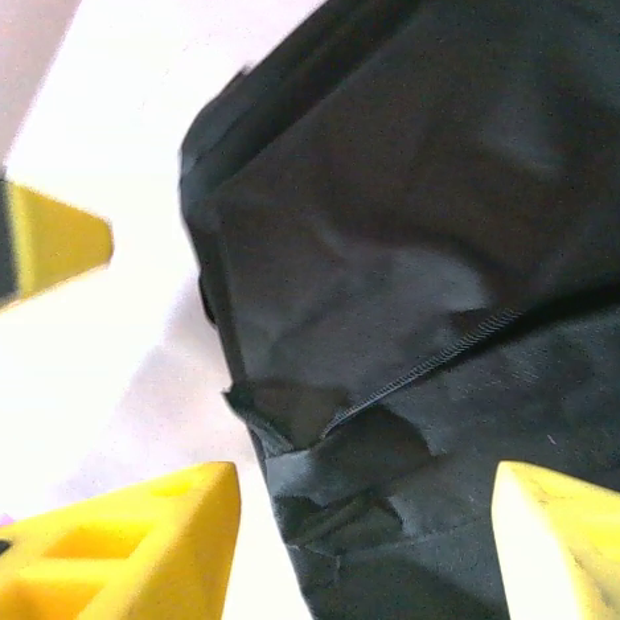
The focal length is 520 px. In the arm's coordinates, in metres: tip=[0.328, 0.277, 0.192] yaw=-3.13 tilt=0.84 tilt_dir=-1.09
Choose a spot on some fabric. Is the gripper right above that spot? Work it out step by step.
Fabric: at (484, 210)
Where the gripper would land: (494, 466)
Error right in the image ≈ 0.004 m
Error up in the image ≈ 0.093 m
Image right, in the arm's axes = (cos(yaw), sin(yaw)) = (cos(-3.13), sin(-3.13)) = (-1.000, -0.012)
Image up, in the arm's axes = (-sin(yaw), cos(yaw)) = (0.012, -1.000)
Move = error right · image right + error up · image up = 0.004 · (-1.000, -0.012) + 0.093 · (0.012, -1.000) = (-0.003, -0.093) m
Goal = tip + move = (0.328, 0.277) + (-0.003, -0.093) = (0.325, 0.184) m
Length of the move = √((-0.003)² + (-0.093)²) = 0.093 m
Lined up (within 0.02 m)? 0.093 ≥ 0.02, so no
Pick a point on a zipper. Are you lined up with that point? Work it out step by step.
Zipper: at (431, 362)
Where the gripper would land: (494, 466)
Error right in the image ≈ -0.022 m
Error up in the image ≈ 0.038 m
Image right, in the arm's axes = (cos(yaw), sin(yaw)) = (cos(-3.13), sin(-3.13)) = (-1.000, -0.012)
Image up, in the arm's axes = (-sin(yaw), cos(yaw)) = (0.012, -1.000)
Move = error right · image right + error up · image up = -0.022 · (-1.000, -0.012) + 0.038 · (0.012, -1.000) = (0.022, -0.038) m
Goal = tip + move = (0.328, 0.277) + (0.022, -0.038) = (0.350, 0.239) m
Length of the move = √(0.022² + (-0.038)²) = 0.044 m
Lined up (within 0.02 m)? 0.044 ≥ 0.02, so no
